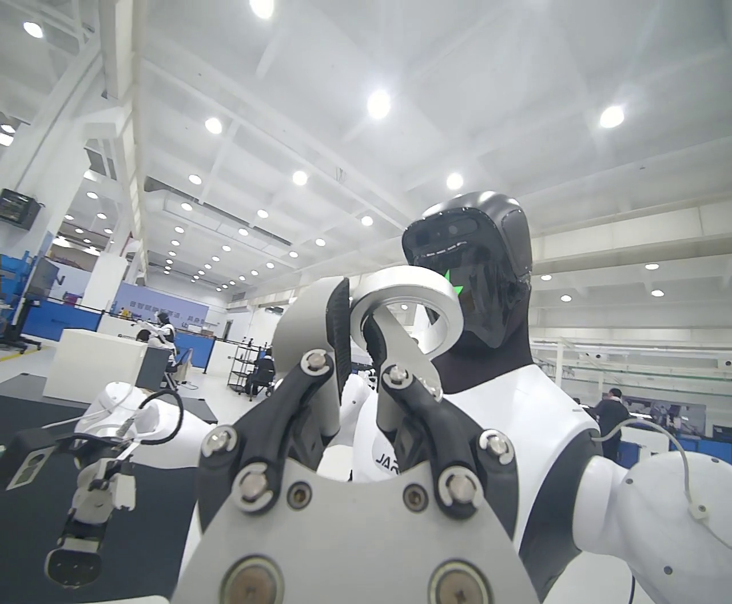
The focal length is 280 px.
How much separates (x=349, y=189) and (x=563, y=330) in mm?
6846

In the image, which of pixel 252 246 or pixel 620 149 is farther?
pixel 252 246

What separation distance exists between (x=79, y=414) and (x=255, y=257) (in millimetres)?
7634

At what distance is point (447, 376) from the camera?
1.261 feet

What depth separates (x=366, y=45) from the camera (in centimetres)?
368.6

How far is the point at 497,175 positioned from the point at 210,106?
5.433 m

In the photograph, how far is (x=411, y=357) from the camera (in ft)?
0.330

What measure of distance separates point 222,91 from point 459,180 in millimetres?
4653

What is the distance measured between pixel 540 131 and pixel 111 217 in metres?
9.448

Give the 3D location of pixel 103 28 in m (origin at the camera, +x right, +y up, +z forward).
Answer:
(-3.616, 3.954, 3.318)

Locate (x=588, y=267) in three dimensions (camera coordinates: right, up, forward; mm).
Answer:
(5265, 874, 5969)

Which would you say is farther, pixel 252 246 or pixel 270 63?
pixel 252 246

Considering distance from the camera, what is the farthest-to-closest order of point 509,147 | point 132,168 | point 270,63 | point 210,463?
1. point 132,168
2. point 509,147
3. point 270,63
4. point 210,463

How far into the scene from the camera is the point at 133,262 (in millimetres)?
7041

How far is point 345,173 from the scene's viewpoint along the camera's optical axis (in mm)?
5570

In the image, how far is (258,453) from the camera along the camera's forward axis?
0.222ft

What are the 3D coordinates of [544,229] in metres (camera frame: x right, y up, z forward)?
(4.274, 1.747, 6.061)

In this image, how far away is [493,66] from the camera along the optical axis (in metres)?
3.601

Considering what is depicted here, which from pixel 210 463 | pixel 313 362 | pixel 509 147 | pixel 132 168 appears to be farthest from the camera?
pixel 132 168

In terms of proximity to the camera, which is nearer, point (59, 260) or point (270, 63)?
point (270, 63)

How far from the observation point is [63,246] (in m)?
6.295

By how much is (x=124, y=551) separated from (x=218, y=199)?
748.1cm

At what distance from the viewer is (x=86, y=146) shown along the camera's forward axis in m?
4.739
